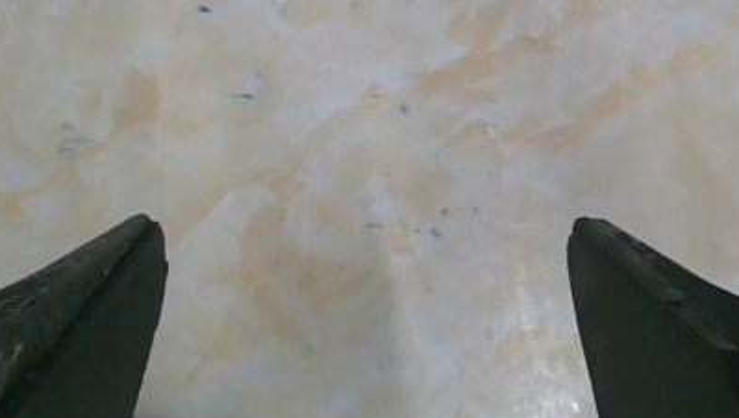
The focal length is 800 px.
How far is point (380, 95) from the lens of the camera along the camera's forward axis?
27.0 centimetres

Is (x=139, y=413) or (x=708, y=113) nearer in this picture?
(x=139, y=413)

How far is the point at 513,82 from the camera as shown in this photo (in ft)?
0.897

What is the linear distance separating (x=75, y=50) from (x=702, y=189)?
21.8 centimetres

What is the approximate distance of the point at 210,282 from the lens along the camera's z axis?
0.854ft

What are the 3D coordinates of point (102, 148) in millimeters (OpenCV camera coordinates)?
(-87, -20, 264)

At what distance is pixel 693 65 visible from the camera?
10.91 inches

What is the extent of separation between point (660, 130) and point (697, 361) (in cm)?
19.8

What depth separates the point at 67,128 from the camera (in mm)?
264

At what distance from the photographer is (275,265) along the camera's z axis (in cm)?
26.2

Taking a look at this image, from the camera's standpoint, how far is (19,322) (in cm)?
9.7

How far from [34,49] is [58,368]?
19.6 cm

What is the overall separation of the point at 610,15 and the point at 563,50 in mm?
22

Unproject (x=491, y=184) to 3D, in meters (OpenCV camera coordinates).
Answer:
(0.041, -0.009, 0.268)

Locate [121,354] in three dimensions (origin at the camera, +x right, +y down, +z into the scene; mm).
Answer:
(-38, 22, 127)

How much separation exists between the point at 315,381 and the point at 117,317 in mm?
140

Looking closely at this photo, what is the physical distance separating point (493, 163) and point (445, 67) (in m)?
0.037

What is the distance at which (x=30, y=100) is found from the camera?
26.5 centimetres

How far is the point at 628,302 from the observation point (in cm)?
11.6
